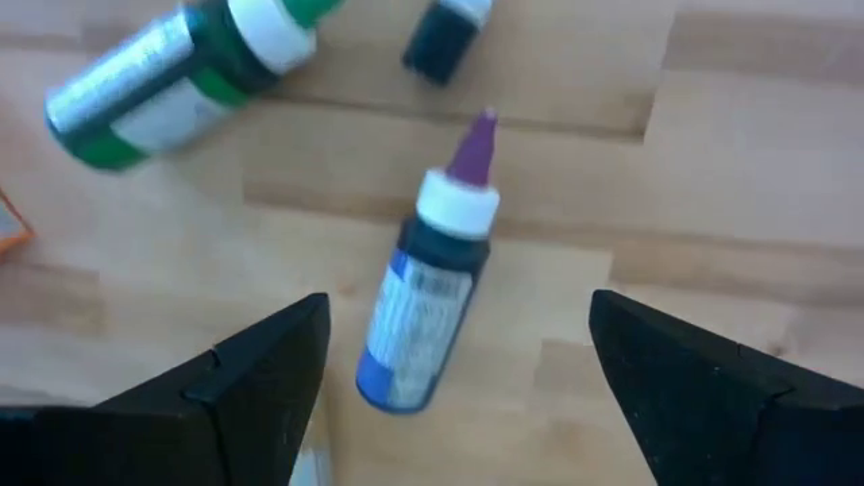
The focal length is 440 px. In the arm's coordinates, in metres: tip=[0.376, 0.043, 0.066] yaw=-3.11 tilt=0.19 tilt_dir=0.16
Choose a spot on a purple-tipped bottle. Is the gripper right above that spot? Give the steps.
Purple-tipped bottle: pixel (428, 292)
Where the gripper would land: (484, 244)
Error right in the picture ≈ -0.019 m
Error up in the picture ≈ -0.017 m
Picture right, in the arm's axes = (cos(yaw), sin(yaw)) = (cos(-3.11), sin(-3.11)) = (-1.000, -0.032)
Picture up, in the arm's axes = (-sin(yaw), cos(yaw)) = (0.032, -1.000)
Move = error right · picture right + error up · picture up = -0.019 · (-1.000, -0.032) + (-0.017) · (0.032, -1.000) = (0.018, 0.018) m
Target = tip + move = (0.376, 0.043) + (0.018, 0.018) = (0.394, 0.061) m
Distance to move = √(0.018² + 0.018²) = 0.025 m
Lined up (within 0.02 m)? 0.025 ≥ 0.02, so no
